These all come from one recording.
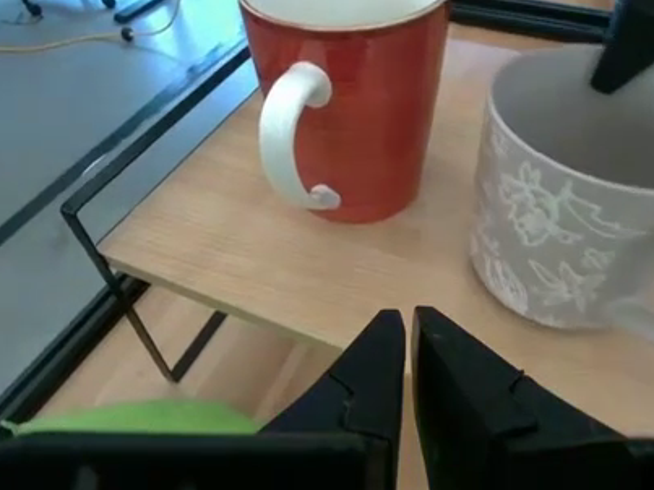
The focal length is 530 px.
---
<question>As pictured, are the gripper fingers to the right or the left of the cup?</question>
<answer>left</answer>
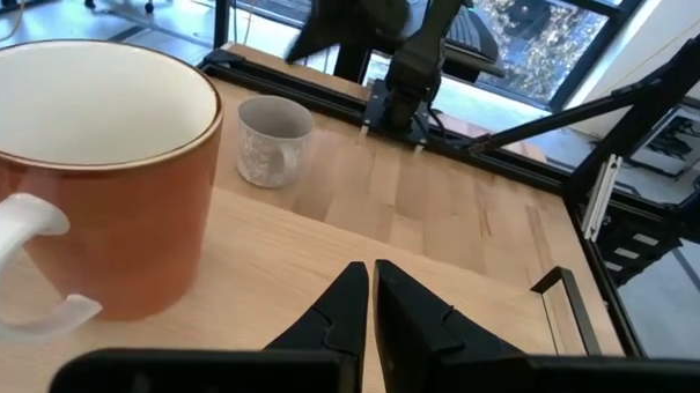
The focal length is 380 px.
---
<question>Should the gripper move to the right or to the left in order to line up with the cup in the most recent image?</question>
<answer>left</answer>
